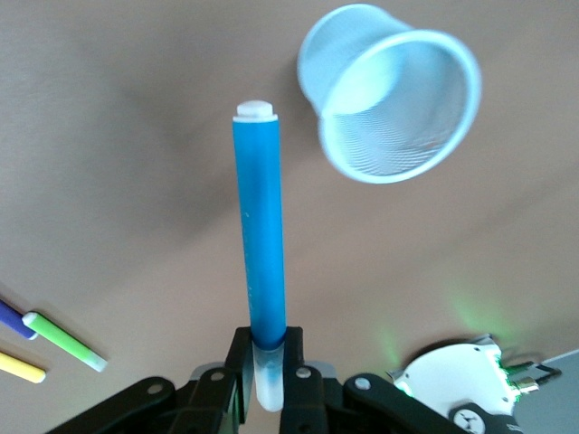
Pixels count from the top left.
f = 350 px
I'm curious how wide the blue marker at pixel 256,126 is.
1.4 cm
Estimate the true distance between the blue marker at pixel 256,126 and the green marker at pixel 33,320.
42.4 cm
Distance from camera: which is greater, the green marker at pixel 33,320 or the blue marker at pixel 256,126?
the green marker
